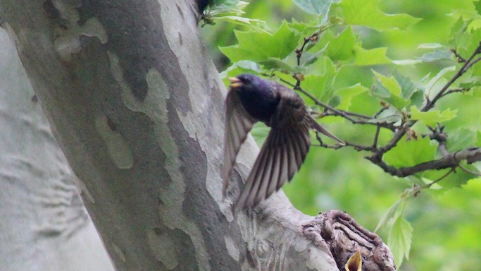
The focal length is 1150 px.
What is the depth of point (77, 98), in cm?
100.3
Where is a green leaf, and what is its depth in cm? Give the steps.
Location: (369, 13)
Endpoints: (333, 4), (415, 22)
Apparent span = √((415 − 333)² + (22 − 4)²) = 84 px
True span ≈ 8.9 cm
Depth = focal length × true span / apparent span = 1150 × 8.9 / 84 = 121.8 cm
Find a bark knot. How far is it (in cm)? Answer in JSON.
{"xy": [362, 265], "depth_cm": 106.5}
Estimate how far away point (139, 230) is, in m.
1.010
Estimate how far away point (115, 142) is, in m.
1.005
